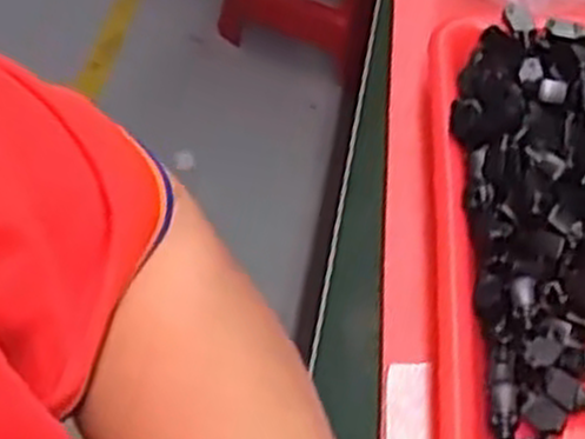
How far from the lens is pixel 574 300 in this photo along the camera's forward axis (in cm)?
37.9

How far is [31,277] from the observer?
0.261m

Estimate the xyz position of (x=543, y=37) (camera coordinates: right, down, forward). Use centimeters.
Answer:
(13.0, -9.6, 48.1)

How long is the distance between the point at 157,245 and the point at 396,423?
0.121 m

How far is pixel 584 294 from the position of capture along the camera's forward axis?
1.240ft

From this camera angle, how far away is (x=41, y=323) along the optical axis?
27.0 cm

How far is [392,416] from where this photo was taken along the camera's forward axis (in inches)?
14.93

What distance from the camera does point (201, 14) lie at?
1.698 meters

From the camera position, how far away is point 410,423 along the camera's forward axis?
37.6 centimetres

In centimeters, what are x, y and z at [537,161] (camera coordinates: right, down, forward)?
(10.9, -2.7, 41.2)

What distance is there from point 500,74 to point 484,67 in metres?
0.011

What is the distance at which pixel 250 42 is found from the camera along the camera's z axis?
1.655m

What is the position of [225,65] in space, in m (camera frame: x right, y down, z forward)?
(-0.104, -0.263, 1.708)

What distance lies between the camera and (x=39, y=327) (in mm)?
270
